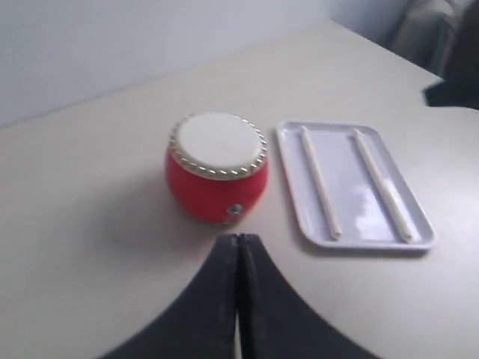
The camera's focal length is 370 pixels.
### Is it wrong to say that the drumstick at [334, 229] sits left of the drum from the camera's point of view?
yes

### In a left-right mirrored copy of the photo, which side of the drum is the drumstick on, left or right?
left

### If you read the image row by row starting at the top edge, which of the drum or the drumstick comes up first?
the drum

